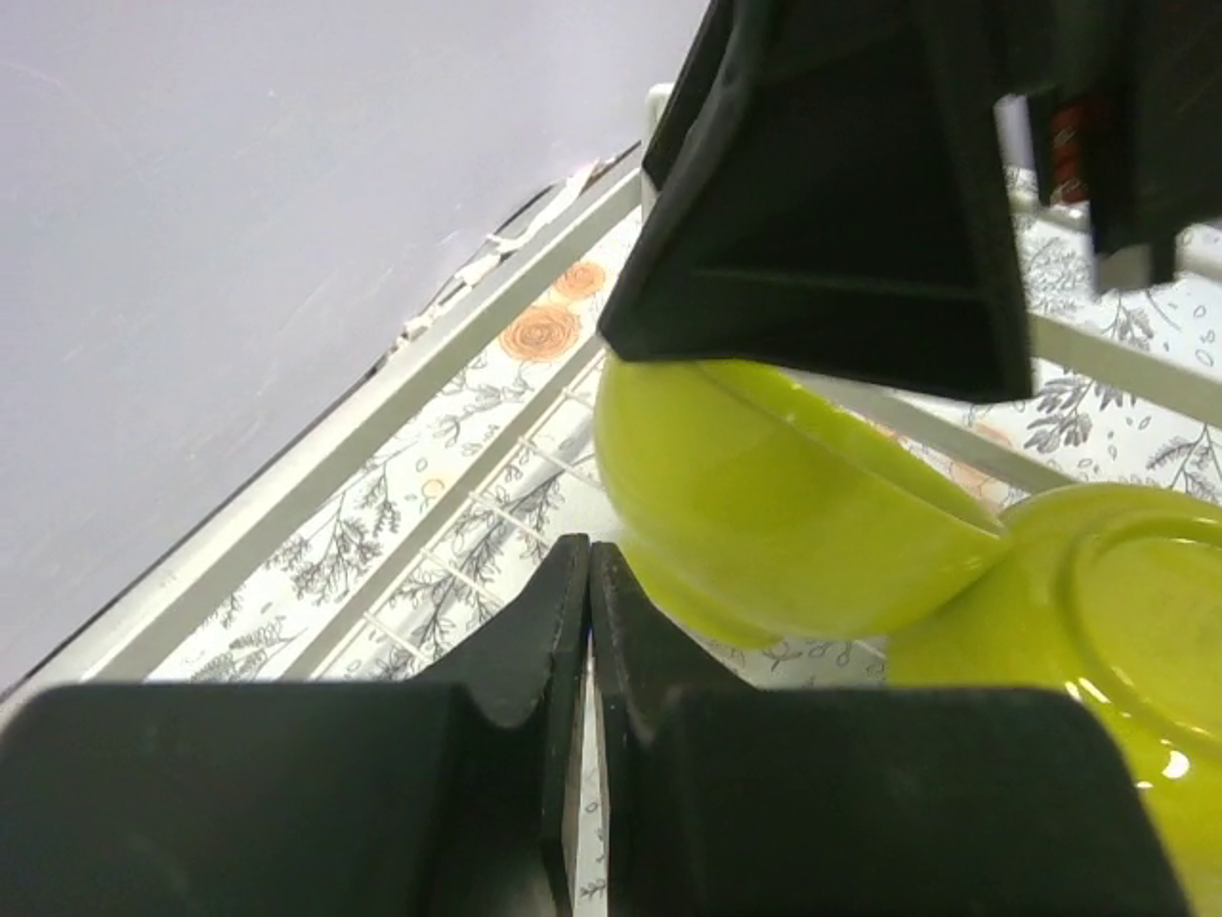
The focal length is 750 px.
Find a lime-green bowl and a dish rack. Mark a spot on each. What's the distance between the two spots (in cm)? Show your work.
Lime-green bowl: at (778, 520), depth: about 15.9 cm
Dish rack: at (134, 635), depth: about 16.2 cm
Offset in the image plane: about 14.1 cm
Depth offset = 16.2 - 15.9 = 0.3 cm
Total distance = sqrt(offset in the image plane^2 + depth offset^2) = sqrt(14.1^2 + 0.3^2) = 14.1 cm
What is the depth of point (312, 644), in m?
0.274
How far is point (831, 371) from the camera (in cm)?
12.9
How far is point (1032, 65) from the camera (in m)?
0.078
